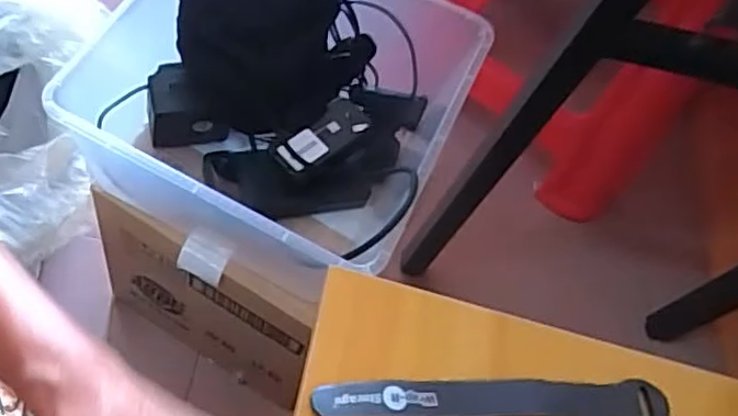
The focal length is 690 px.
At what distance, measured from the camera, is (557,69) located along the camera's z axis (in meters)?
0.605

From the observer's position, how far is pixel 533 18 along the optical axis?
1.435m

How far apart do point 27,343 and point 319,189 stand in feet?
1.410

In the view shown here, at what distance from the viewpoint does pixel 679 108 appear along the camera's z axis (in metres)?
1.008

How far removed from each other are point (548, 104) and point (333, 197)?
0.210m

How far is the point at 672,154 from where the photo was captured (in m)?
1.053

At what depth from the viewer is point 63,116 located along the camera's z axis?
501 millimetres

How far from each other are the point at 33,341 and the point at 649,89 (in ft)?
3.056

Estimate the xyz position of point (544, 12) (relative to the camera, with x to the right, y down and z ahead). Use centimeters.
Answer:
(33.3, -38.5, 142.3)

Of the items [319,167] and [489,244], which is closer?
[319,167]

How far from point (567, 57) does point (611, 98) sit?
0.459 m

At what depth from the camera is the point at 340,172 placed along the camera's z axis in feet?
2.105

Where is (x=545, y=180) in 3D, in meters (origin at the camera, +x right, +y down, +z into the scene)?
(0.259, -0.044, 1.114)

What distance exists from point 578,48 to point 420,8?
0.158 metres

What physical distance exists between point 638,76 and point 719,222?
25.2 cm

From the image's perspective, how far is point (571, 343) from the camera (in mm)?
434

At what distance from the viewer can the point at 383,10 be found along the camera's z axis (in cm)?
67.8

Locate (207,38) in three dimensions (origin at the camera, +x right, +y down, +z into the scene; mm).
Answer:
(-148, -155, 610)

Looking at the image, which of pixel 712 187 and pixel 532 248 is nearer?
pixel 712 187

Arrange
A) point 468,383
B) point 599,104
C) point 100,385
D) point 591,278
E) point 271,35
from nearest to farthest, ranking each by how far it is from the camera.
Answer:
1. point 100,385
2. point 468,383
3. point 271,35
4. point 599,104
5. point 591,278

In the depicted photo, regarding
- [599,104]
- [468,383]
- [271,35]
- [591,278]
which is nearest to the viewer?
[468,383]

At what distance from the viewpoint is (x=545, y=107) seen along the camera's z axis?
0.661 meters
